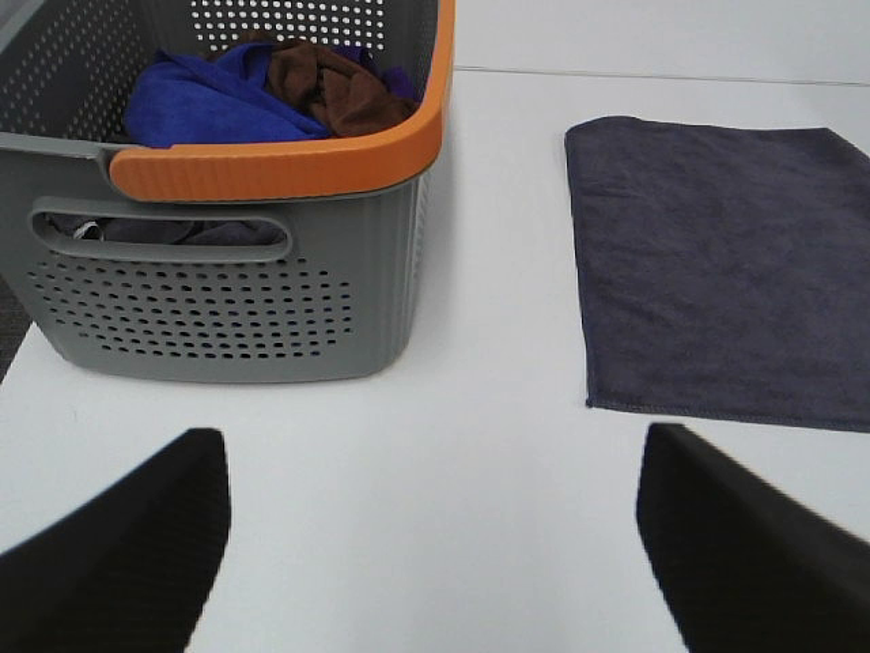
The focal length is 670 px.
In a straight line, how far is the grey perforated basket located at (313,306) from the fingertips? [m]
0.259
